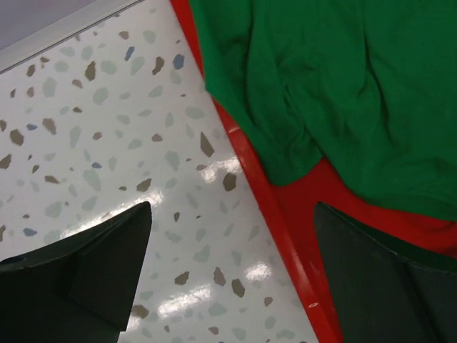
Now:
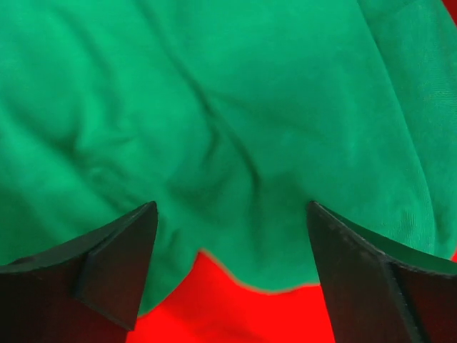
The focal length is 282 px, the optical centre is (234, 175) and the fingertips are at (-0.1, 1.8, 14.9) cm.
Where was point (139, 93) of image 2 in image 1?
[332, 43]
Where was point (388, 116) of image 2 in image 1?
out of view
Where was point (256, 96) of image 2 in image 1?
[402, 67]
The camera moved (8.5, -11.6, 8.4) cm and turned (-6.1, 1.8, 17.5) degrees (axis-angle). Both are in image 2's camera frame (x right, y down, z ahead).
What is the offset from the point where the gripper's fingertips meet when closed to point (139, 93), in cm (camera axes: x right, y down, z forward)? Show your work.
In image 1: (332, 43)
Lens distortion: small
With the camera's turn undone = (332, 43) rotated by (6.1, -1.8, -17.5) degrees = (277, -18)
Shift in x = 277 - 139 = 138 px
Pixels from centre = 277 - 234 = 43 px
Depth = (focal length * move right - pixels from centre * move ahead) / shift = (282 * 8.5 - 43 * 8.4) / 138 = (2397 - 361.2) / 138 = 2035.8 / 138 = 14.8 cm
Right of the camera = (x - centre x) * depth / focal length = (139 - 234) * 14.8 / 282 = -5.0 cm
Down from the camera = (y - centre y) * depth / focal length = (93 - 175) * 14.8 / 282 = -4.3 cm
Offset = (right, down, depth) - fingertips = (-5.0, -4.3, 14.8) - (-0.1, 1.8, 14.9) = (-4.9, -6.1, -0.1) cm
Between the fingers? no
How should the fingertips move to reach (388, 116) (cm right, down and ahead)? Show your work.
In image 1: out of view, so can't triangulate
Depth by eye: about 15.3 cm
Right of the camera = (x - centre x) * depth / focal length = (388 - 234) * 15.3 / 282 = 8.4 cm
Down from the camera = (y - centre y) * depth / focal length = (116 - 175) * 15.3 / 282 = -3.2 cm
Offset = (right, down, depth) - fingertips = (8.4, -3.2, 15.3) - (-0.1, 1.8, 14.9) = (8.5, -5.0, 0.4) cm
Between the fingers? no
